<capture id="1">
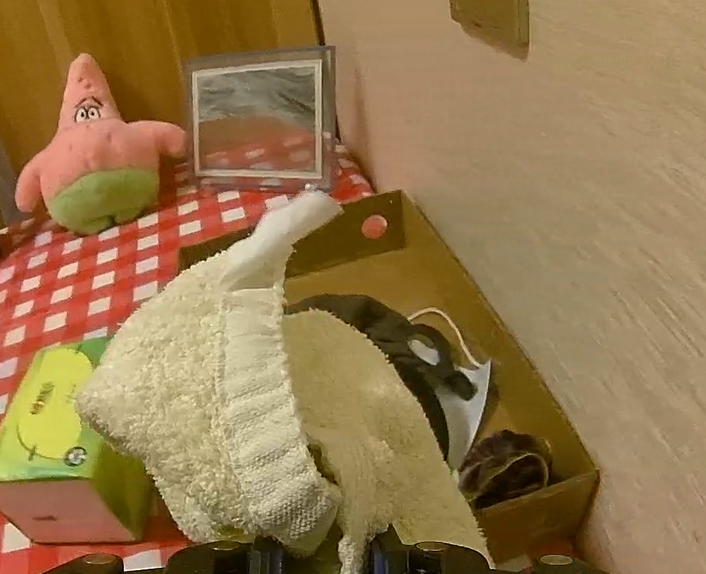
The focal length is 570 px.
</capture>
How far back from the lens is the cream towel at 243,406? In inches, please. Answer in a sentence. I'd say 4.5 in.
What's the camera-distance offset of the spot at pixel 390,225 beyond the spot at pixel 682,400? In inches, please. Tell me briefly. Roughly 14.2 in.
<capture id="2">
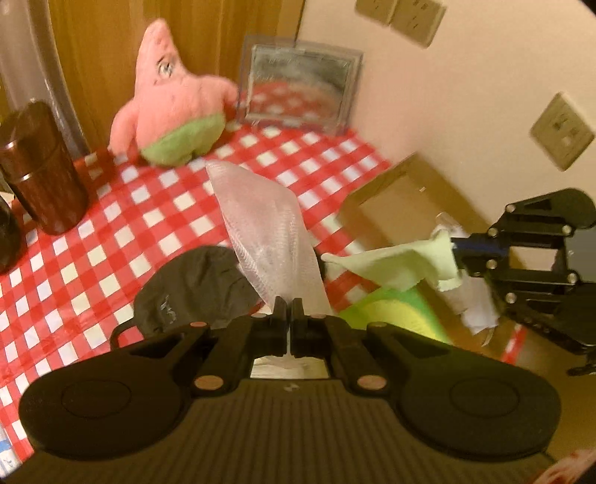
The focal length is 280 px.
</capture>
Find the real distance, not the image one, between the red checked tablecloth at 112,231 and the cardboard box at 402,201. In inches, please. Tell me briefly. 19.5 in or so.
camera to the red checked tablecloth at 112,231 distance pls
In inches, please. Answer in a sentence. It's roughly 14.3 in from the lens.
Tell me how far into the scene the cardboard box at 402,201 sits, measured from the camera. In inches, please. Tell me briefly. About 18.8 in from the camera.
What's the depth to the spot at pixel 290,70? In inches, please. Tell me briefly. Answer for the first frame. 25.3 in from the camera.
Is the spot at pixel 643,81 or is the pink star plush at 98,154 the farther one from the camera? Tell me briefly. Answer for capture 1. the pink star plush at 98,154
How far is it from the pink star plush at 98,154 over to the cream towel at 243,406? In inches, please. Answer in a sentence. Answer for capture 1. They're about 25.7 in apart.
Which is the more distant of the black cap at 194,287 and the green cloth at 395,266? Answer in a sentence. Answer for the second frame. The farther one is the black cap.
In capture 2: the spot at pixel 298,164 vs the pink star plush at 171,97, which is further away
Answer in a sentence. That would be the spot at pixel 298,164.
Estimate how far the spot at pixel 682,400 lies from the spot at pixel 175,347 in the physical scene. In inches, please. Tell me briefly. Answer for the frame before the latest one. Roughly 7.0 in in a straight line.
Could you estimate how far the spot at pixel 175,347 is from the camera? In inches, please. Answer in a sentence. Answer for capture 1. Its depth is about 4.9 in.
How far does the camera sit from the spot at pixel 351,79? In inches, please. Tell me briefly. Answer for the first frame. Approximately 27.1 in.
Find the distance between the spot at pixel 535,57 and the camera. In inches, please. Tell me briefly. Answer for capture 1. Roughly 9.7 in from the viewpoint.
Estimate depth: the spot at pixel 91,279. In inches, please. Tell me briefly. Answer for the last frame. About 12.6 in.
